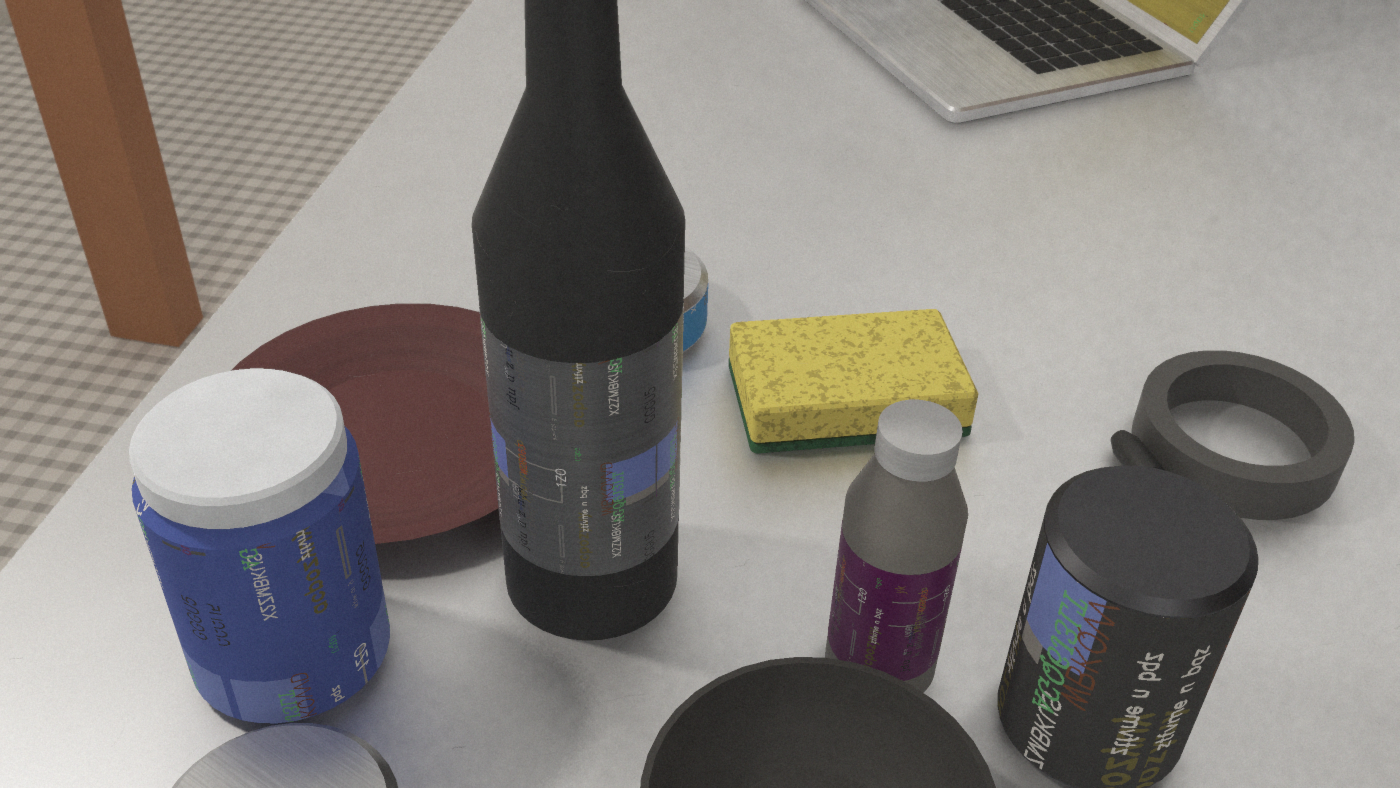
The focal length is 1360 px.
camera distance difference the sponge near 842,376 vs the can near 1123,625: 20.9 centimetres.
straight-line distance the sponge near 842,376 to the can near 1123,625: 23.8 centimetres.
depth order the point at 526,561 vs the point at 545,267 - farther: The point at 526,561.
